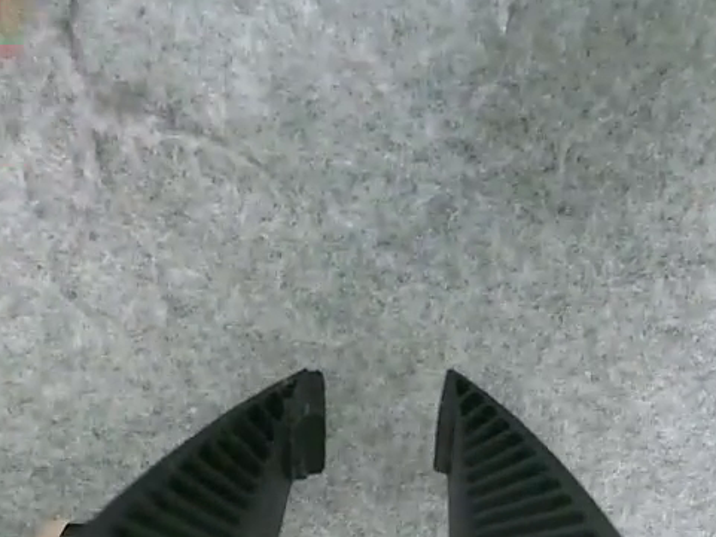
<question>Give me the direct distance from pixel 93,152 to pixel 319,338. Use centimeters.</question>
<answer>9.1</answer>
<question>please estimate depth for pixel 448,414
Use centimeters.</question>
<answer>12.6</answer>
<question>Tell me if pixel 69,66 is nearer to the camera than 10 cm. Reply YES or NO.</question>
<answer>NO</answer>
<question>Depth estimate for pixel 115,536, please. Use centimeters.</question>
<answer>8.6</answer>
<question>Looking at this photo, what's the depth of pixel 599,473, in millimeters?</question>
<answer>244</answer>
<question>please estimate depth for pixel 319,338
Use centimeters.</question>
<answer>22.4</answer>
